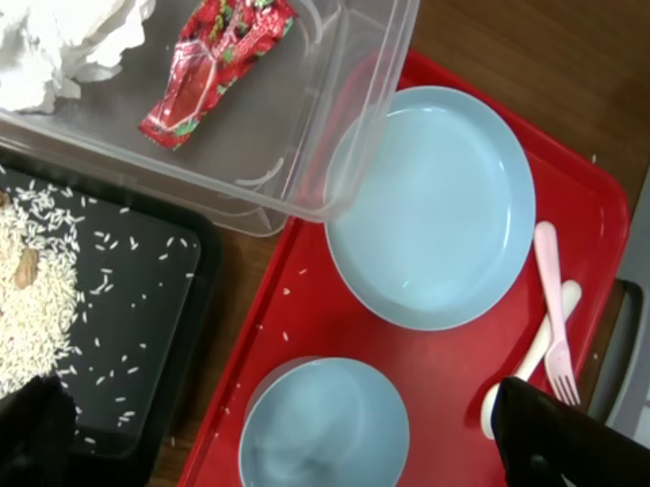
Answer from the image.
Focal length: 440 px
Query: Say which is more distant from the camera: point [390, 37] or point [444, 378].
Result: point [444, 378]
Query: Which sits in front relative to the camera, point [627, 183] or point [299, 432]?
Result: point [299, 432]
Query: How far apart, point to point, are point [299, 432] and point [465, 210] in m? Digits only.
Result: 0.219
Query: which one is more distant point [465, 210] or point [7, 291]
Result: point [465, 210]
